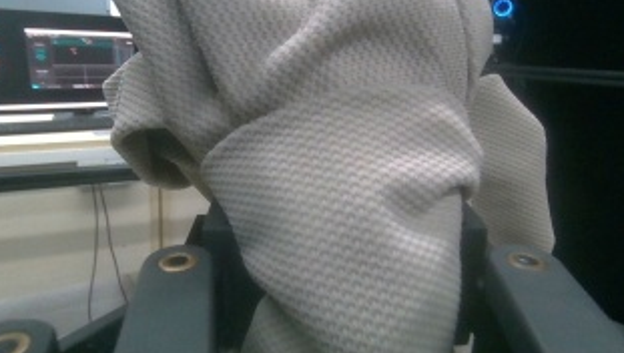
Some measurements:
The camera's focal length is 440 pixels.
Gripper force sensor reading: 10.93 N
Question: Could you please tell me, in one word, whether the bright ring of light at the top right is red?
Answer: Blue.

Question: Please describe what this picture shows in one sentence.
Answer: A light grey textured cloth is bunched up between dark gripper fingers, with a screen and some cables in the background on the left.

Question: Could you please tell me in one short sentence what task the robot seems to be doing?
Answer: The gripper seems to be picking up or handling a piece of cloth.

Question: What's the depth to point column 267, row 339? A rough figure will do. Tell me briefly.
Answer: 73 millimeters or so.

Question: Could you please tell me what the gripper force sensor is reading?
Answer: 10.93 N.

